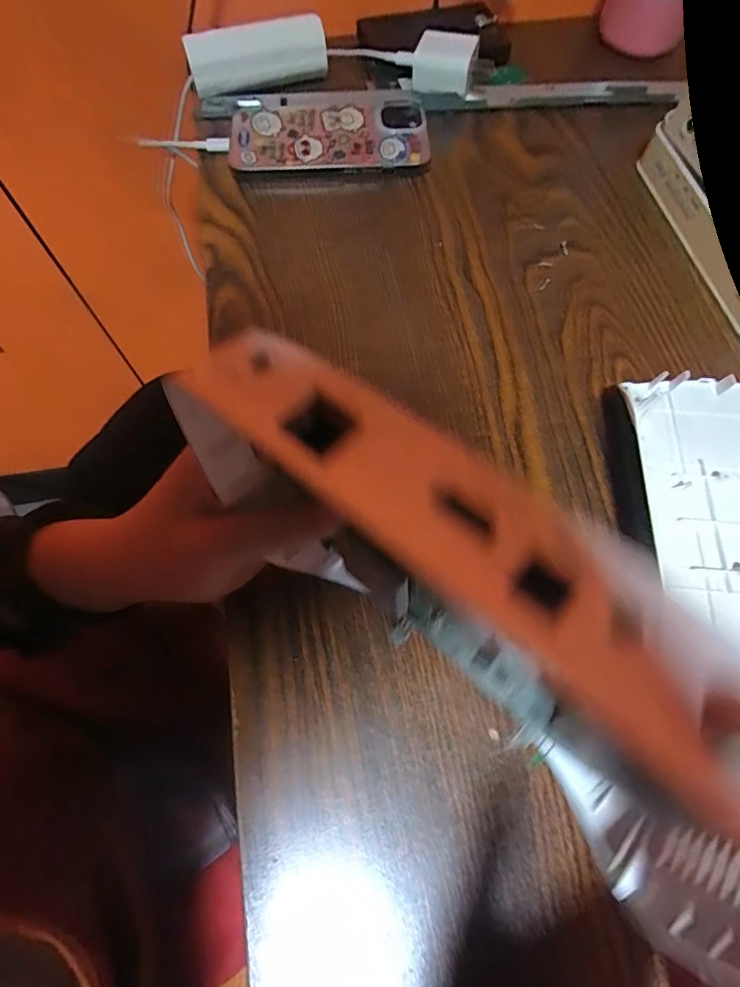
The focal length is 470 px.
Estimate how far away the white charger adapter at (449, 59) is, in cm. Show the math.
Edges: (411, 62), (475, 62)
Actual size ≈ 4.6 cm
Size in pixels = 475 − 411 = 64 px
Depth = focal length × actual size ÷ size in pixels = 470 × 4.6 ÷ 64 = 33.8 cm
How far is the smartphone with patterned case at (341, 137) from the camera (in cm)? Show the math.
Edges: (229, 135), (427, 131)
Actual size ≈ 14.4 cm
Size in pixels = √((427 − 229)² + (135 − 131)²) = 198 px
Depth = focal length × actual size ÷ size in pixels = 470 × 14.4 ÷ 198 = 34.2 cm
